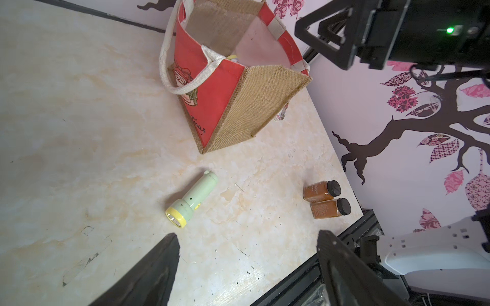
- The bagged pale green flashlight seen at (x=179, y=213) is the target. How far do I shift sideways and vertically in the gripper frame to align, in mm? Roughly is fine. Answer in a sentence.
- It's 123 mm left and 154 mm down in the gripper's frame.
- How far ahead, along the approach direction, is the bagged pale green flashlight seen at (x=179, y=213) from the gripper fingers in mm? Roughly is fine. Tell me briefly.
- Still 166 mm.
